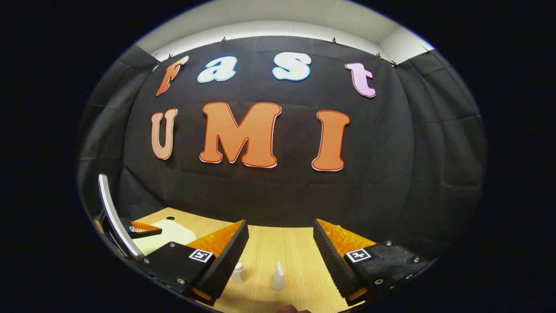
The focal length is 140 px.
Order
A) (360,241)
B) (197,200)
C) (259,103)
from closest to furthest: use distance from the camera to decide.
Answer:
(360,241)
(259,103)
(197,200)

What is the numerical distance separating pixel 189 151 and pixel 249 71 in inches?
21.09

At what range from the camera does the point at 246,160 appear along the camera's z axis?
595mm

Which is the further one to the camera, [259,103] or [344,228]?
[344,228]

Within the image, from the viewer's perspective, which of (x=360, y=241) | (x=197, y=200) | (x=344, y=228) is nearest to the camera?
(x=360, y=241)

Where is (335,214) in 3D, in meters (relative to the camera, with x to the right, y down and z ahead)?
(0.315, 0.341, 0.682)

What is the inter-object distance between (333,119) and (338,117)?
1.19 inches

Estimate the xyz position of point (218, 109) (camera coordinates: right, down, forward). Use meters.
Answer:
(-0.278, -0.265, 0.564)

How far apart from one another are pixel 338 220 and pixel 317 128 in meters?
0.598

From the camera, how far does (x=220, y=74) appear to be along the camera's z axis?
552mm

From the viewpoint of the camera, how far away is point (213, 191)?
0.626m

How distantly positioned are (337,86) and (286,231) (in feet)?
2.918

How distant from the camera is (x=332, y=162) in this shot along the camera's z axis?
616mm

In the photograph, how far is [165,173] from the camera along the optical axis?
59.1 centimetres

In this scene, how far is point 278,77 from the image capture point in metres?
0.556

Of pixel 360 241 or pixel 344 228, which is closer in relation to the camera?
pixel 360 241

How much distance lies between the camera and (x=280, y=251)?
1.594ft

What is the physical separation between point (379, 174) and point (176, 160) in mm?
1103

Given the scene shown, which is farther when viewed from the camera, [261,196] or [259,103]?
[261,196]

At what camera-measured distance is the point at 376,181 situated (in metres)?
0.642

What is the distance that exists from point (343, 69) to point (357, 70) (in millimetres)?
93

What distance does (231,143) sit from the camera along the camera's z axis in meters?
0.583

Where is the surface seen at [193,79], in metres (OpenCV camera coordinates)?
(-0.473, -0.507, 0.545)
